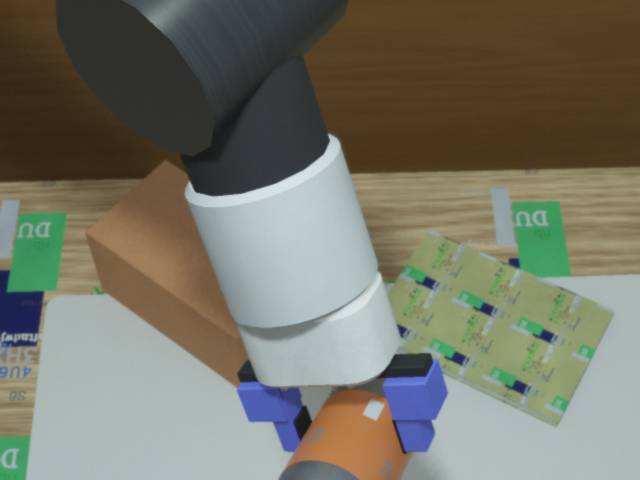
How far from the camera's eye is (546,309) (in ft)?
3.307

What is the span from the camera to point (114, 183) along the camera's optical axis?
1.109m

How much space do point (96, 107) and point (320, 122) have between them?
2.745ft

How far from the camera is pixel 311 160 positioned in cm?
49.9

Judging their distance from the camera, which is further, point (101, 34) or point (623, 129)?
point (623, 129)

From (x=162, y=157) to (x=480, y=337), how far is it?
523mm

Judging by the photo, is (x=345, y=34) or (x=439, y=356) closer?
(x=439, y=356)

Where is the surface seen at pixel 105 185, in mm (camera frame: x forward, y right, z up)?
(1108, -197, 50)

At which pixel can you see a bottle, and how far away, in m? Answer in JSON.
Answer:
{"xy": [350, 439], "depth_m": 0.550}

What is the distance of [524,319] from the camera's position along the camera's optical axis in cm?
100.3

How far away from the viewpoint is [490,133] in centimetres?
134.9

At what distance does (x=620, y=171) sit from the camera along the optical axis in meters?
1.106

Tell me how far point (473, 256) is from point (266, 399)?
49.3 cm

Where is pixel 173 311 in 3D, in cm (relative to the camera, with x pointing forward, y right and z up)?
(95.8, -11.6, -5.7)

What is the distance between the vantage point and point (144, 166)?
4.553 feet

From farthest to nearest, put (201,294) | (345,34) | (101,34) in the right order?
1. (345,34)
2. (201,294)
3. (101,34)

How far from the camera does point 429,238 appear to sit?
105.2cm

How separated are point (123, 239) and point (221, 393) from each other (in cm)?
14.8
